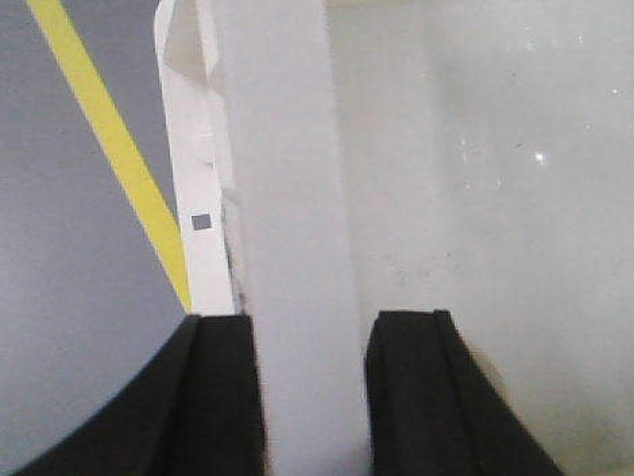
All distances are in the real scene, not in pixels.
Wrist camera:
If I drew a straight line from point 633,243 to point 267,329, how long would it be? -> 35.6 centimeters.
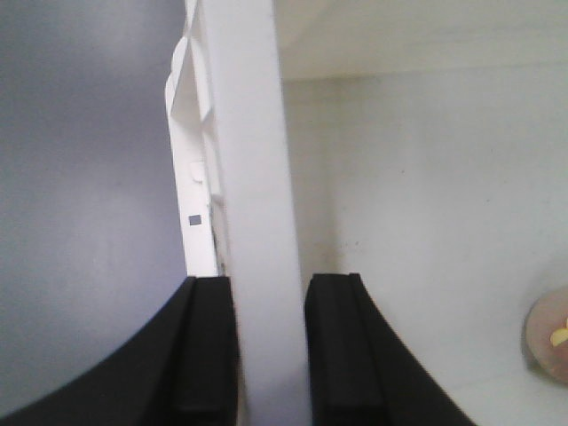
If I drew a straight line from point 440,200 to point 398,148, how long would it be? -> 5.1 centimeters.
